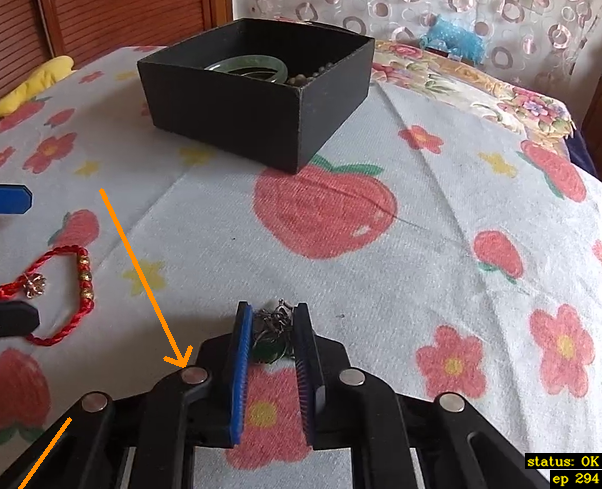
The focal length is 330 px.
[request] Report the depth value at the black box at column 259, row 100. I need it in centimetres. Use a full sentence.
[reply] The camera sees the black box at column 259, row 100 at a depth of 15.8cm.
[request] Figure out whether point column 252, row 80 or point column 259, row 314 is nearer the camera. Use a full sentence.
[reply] Comparing point column 259, row 314 and point column 252, row 80, the smaller distance from the camera belongs to point column 259, row 314.
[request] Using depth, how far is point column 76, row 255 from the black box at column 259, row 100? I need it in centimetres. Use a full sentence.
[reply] The segment joining point column 76, row 255 and the black box at column 259, row 100 has a length of 12.8cm.
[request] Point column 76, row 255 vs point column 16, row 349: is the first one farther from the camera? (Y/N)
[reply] Y
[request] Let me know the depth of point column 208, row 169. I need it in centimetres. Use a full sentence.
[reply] The camera is separated from point column 208, row 169 by 19.0cm.
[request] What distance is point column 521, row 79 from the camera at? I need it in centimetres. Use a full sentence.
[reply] The camera sees point column 521, row 79 at a depth of 143.3cm.
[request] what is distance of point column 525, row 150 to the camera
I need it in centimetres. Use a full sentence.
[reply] Looking through the camera, point column 525, row 150 is about 23.3cm away.
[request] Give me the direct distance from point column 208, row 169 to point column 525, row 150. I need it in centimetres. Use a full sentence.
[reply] Point column 208, row 169 and point column 525, row 150 sit about 26.6cm from each other.
